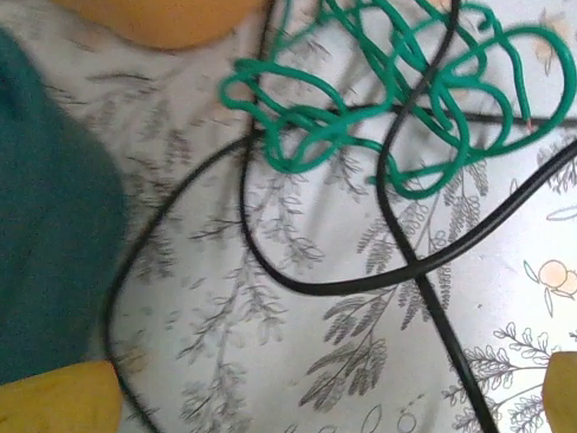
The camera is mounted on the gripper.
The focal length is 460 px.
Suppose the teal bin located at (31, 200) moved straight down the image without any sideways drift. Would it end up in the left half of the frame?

Yes.

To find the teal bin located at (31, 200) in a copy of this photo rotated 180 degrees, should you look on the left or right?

Right.

